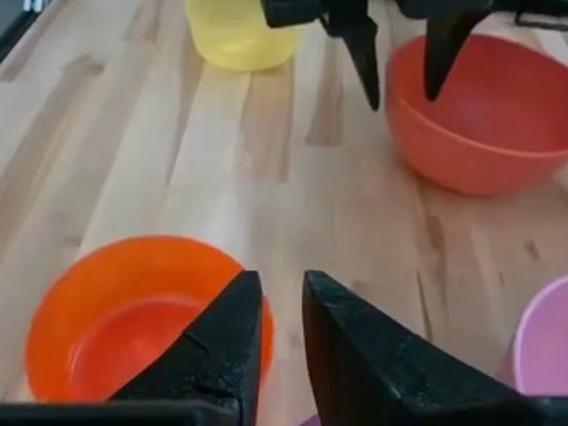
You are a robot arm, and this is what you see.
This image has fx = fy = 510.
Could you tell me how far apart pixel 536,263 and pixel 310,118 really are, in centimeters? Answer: A straight line from pixel 536,263 to pixel 310,118 would be 20.5 centimeters long.
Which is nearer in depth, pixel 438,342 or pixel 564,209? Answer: Between pixel 438,342 and pixel 564,209, the one more in the foreground is pixel 438,342.
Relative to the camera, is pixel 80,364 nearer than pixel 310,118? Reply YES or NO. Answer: YES
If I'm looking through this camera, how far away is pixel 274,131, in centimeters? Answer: Measured from the camera, pixel 274,131 is 42.3 centimeters away.
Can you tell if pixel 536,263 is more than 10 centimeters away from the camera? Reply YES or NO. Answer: YES
